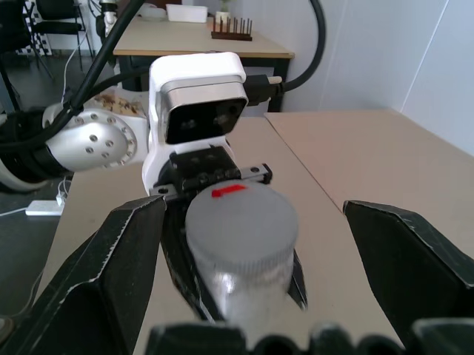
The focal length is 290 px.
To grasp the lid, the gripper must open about 0.046 m.
